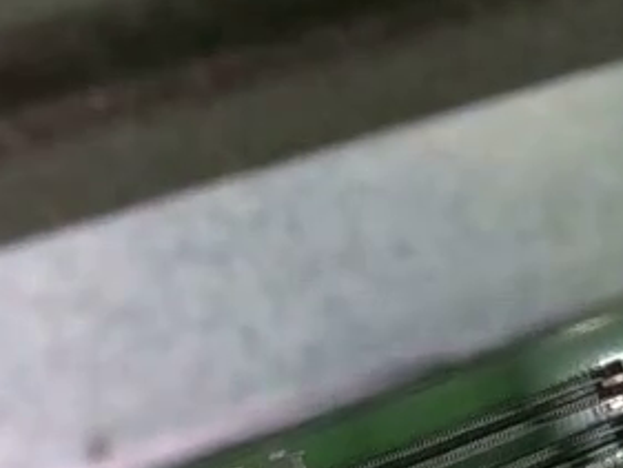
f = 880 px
The range from the camera to pixel (550, 393) is 0.170 metres.
The range from the camera to pixel (548, 47) is 0.025 metres.
The range from the camera to pixel (360, 429) is 0.170 metres.
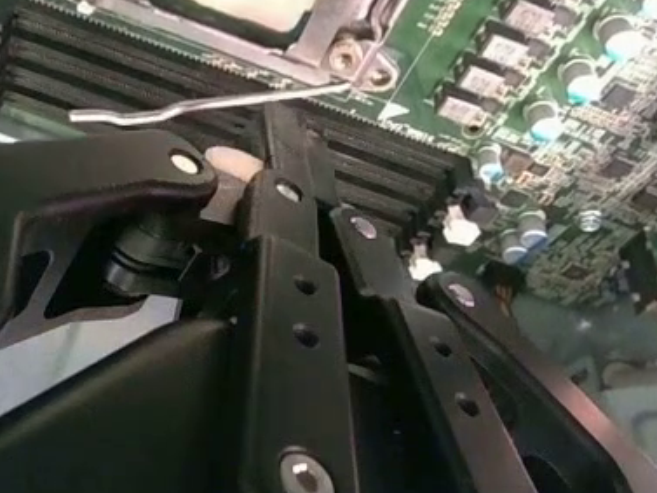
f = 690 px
The range from the camera to pixel (406, 39) is 0.181 metres.
The range from the camera to pixel (286, 211) is 0.116 metres.
The range from the camera to pixel (46, 424) is 0.063 metres.
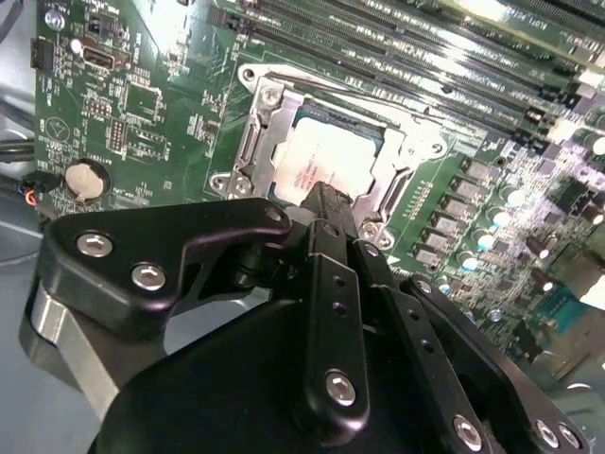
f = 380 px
The range from the camera to the cpu at (327, 164) is 0.180 metres.
The range from the camera to pixel (38, 114) is 0.187 metres.
The range from the camera to pixel (223, 122) is 0.183 metres.
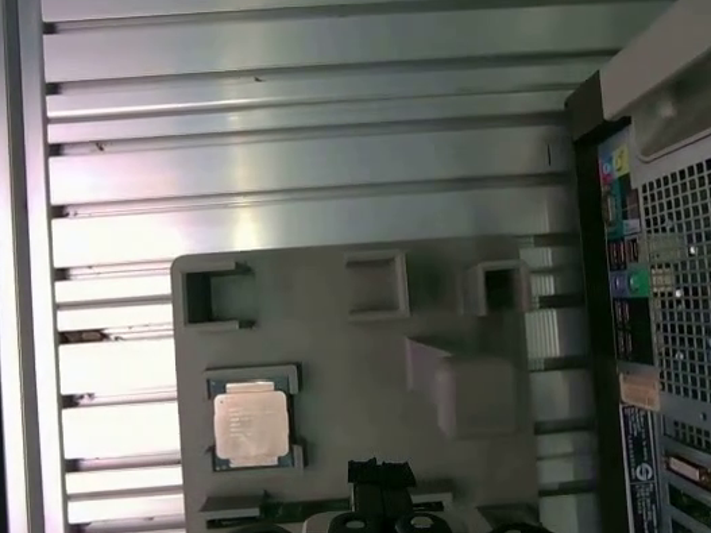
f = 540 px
The range from the camera to the cpu at (250, 425) is 0.307 metres.
The range from the camera to the grey tray at (336, 382) is 0.326 metres.
The range from the camera to the table at (321, 153) is 0.341 metres.
